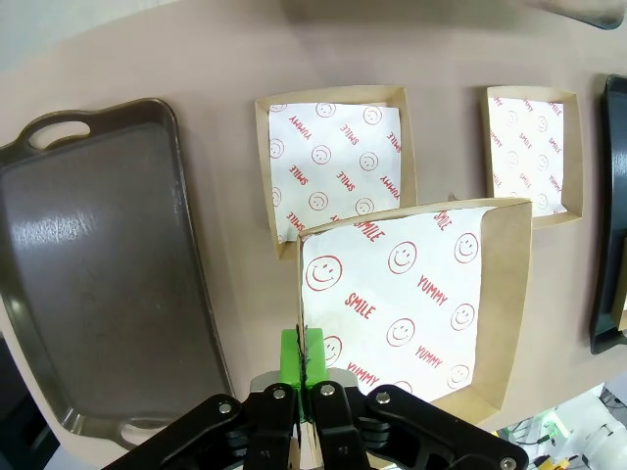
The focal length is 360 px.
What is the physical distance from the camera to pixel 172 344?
0.356 meters

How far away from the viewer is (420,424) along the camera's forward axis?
8.2 cm

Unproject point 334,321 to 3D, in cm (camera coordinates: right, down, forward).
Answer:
(1.0, 3.9, 16.5)

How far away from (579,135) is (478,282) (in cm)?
27.6

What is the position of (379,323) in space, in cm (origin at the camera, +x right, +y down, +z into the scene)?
(3.3, 4.2, 17.3)

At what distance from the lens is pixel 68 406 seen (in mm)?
375

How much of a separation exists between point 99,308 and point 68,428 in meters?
0.223

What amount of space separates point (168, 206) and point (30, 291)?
229mm

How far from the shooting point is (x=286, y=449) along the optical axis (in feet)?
0.250

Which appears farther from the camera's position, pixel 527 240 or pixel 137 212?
pixel 137 212

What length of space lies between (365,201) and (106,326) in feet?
1.037

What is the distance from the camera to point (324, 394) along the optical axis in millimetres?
101

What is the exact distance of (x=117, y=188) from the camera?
1.029ft

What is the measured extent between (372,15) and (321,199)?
189mm

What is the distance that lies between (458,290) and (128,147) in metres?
0.310

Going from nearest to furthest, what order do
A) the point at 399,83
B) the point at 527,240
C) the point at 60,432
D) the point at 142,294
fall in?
1. the point at 527,240
2. the point at 399,83
3. the point at 142,294
4. the point at 60,432

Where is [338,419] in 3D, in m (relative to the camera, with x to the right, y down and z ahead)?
(0.007, 0.049, 0.087)

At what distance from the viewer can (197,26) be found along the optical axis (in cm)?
28.4

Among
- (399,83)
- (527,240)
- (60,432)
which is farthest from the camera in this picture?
(60,432)

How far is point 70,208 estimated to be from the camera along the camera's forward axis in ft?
1.032

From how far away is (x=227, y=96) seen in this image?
30.3cm

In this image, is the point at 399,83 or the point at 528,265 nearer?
the point at 528,265

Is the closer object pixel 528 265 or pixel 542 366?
pixel 528 265
